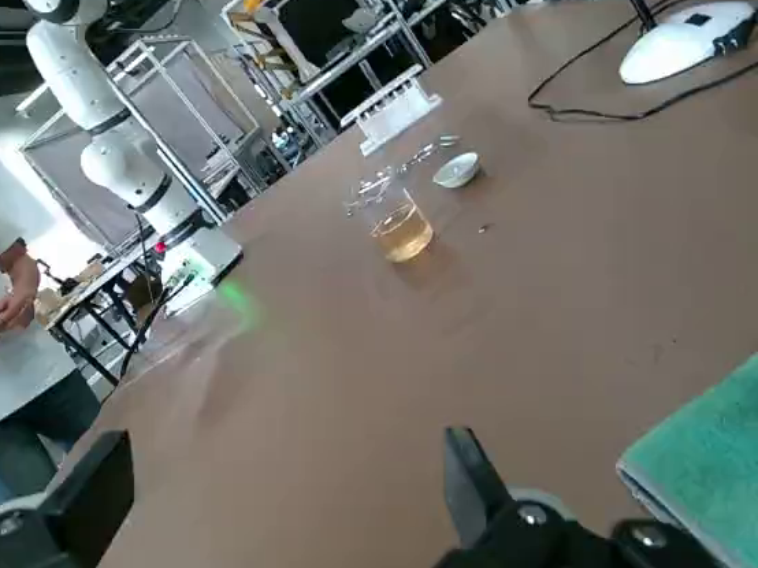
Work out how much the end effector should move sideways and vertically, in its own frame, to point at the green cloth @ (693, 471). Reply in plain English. To center the green cloth @ (693, 471) on the tool axis, the gripper moves 18.0 centimetres to the right and 6.0 centimetres down.
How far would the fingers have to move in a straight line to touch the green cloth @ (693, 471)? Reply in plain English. From the fingertips, the distance to the green cloth @ (693, 471) comes to 20.7 centimetres.
